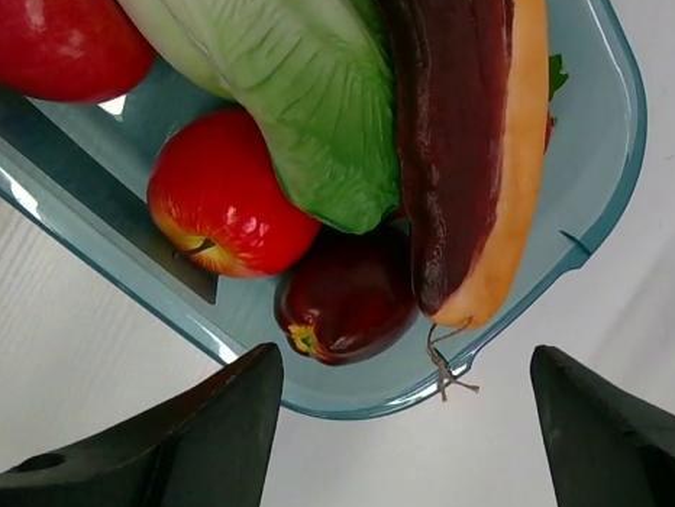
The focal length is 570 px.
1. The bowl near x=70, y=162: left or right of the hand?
The bowl near x=70, y=162? left.
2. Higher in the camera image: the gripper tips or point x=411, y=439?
In the camera image, the gripper tips appear higher than point x=411, y=439.
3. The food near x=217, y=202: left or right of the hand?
The food near x=217, y=202? left.
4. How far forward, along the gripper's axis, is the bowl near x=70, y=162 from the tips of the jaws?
About 113 millimetres.
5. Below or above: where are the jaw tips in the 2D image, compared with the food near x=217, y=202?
In the 2D image, the jaw tips are below the food near x=217, y=202.
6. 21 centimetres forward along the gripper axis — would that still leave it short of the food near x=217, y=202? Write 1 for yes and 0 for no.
0
